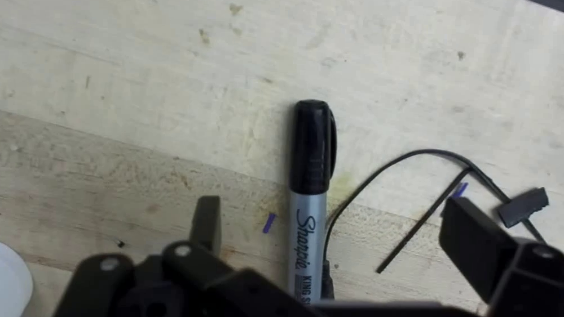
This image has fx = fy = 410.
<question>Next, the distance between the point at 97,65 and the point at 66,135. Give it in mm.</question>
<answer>approximately 45 millimetres</answer>
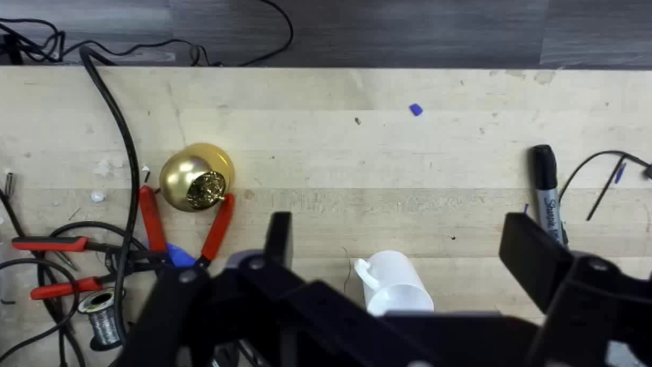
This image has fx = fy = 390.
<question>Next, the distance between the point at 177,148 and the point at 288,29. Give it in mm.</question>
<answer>approximately 998 millimetres</answer>
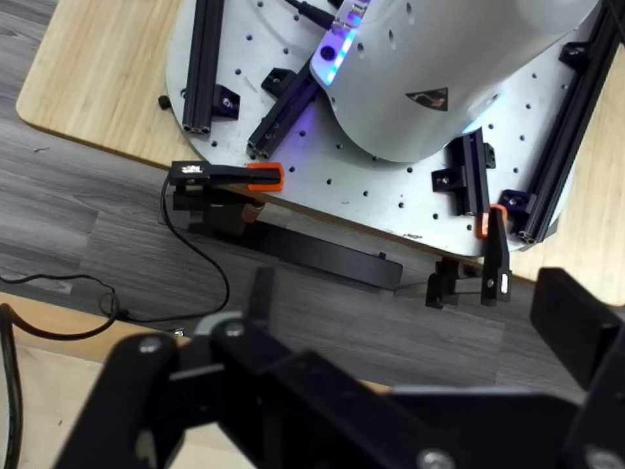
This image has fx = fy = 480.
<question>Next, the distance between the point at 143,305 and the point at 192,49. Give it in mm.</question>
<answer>approximately 1004 millimetres</answer>
